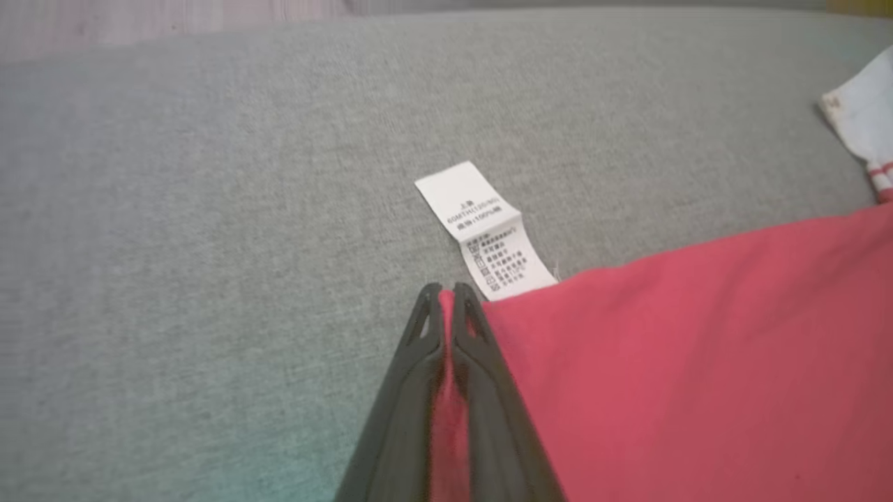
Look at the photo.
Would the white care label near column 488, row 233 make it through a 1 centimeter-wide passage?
no
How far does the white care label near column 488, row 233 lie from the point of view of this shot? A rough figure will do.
approx. 0.13 meters
